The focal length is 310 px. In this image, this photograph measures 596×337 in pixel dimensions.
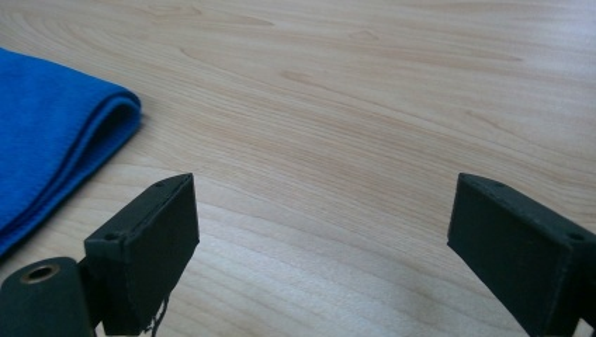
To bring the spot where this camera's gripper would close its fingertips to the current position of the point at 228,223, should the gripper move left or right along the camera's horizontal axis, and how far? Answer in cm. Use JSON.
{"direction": "left", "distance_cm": 4.2}

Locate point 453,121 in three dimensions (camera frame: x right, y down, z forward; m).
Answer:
(0.087, -0.026, 0.169)

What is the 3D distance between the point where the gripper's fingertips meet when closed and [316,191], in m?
0.041

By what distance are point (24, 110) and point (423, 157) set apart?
9.42 inches

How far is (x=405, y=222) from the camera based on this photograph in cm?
13.9

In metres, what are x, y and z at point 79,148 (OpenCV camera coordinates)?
(-0.117, -0.011, 0.163)

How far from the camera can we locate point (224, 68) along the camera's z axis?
0.715 ft

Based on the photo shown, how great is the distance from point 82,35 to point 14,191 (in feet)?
0.583

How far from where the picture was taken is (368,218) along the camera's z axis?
0.142 m

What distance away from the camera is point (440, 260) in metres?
0.128

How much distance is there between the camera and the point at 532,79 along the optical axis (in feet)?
0.595

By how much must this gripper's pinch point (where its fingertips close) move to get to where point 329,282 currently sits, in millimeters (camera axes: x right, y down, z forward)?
(5, 41, 15)

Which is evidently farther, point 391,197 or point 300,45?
point 300,45

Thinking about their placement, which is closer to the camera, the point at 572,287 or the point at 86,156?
the point at 572,287

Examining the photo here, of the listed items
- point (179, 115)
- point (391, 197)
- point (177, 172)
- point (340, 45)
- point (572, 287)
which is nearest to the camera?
point (572, 287)

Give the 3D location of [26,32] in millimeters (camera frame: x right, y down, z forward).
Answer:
(-250, -125, 280)

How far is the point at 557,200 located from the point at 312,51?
0.167 metres

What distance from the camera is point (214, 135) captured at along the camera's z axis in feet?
0.596

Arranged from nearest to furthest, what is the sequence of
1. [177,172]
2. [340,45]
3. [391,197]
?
1. [391,197]
2. [177,172]
3. [340,45]

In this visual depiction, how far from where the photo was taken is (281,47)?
22.6 centimetres

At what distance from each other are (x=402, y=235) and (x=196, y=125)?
0.133 meters

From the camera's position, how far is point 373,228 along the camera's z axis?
5.47 inches

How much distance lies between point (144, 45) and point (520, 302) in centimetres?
28.2

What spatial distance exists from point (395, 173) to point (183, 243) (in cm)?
10.8

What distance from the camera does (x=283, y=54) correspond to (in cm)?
22.0

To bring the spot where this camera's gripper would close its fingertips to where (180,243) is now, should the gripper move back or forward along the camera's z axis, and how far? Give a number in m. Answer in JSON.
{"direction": "back", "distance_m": 0.029}

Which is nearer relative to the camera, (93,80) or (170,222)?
(170,222)
